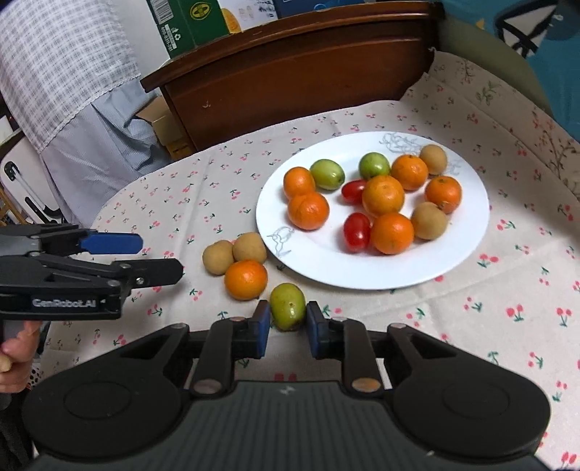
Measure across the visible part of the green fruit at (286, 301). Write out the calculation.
Real size ~ 2.8 cm
Edge pixels: (284, 283), (291, 330)
Apparent size = sqrt((291 - 284)**2 + (330 - 283)**2) = 48 px
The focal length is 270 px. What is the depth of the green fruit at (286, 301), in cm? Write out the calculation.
Depth = focal length * real size / apparent size = 270 * 2.8 / 48 = 15.8 cm
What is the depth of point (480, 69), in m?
0.196
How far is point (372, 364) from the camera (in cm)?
6.6
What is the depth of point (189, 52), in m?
0.316
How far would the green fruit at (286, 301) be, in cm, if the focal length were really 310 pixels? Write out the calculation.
Depth = focal length * real size / apparent size = 310 * 2.8 / 48 = 18.1 cm
